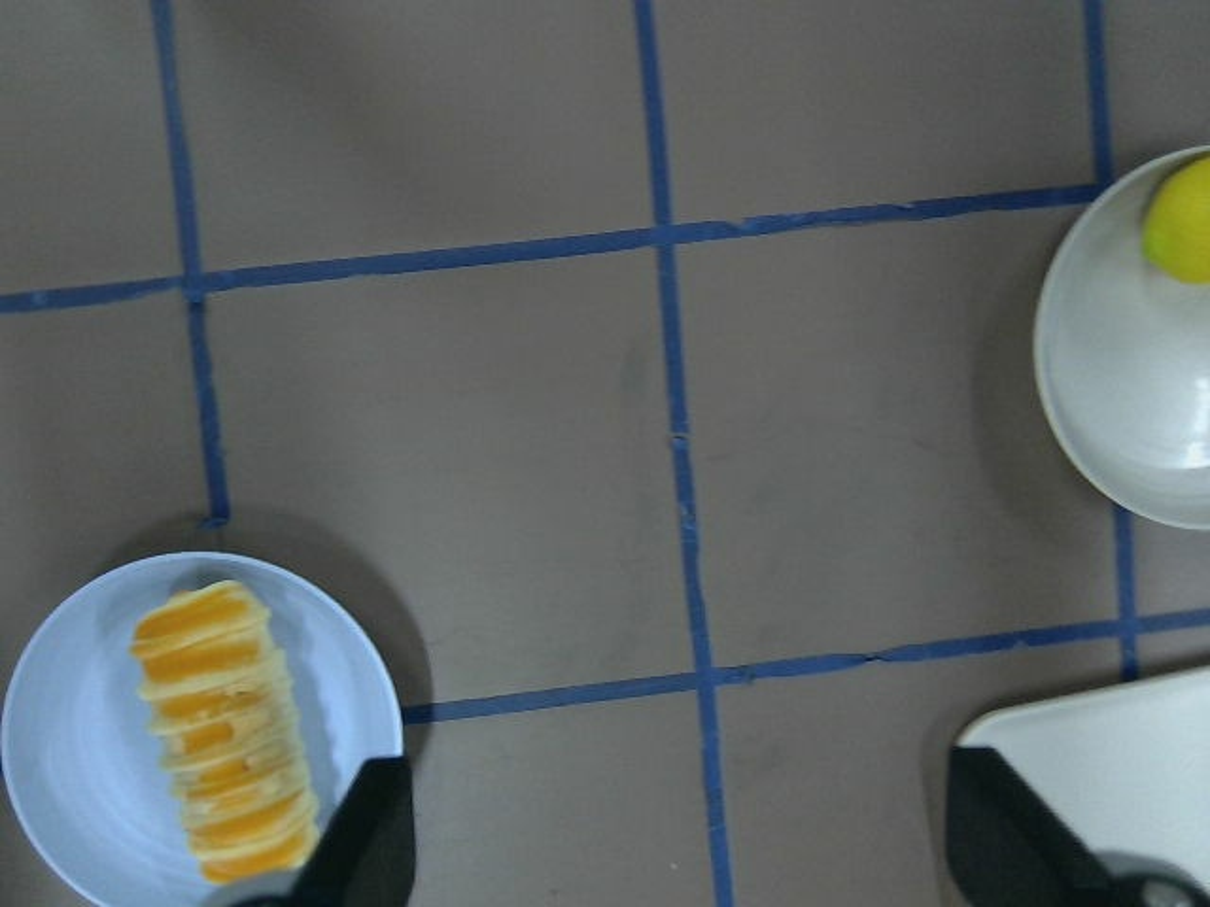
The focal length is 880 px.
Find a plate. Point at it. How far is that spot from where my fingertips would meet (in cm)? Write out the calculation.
Where the fingertips would meet: at (673, 769), depth ≈ 16.0 cm
Plate: at (1120, 329), depth ≈ 46.6 cm
Ahead = object depth - fingertip depth = 46.6 - 16.0 = 30.6 cm
Right of the fingertips ≈ 26.0 cm
Down from the fingertips ≈ -12.3 cm
Total distance = √(ahead² + right² + down²) = √(30.6² + 26.0² + (-12.3)²) = 42.0 cm
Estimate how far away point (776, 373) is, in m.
0.464
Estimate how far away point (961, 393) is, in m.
0.470
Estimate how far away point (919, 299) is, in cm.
46.5
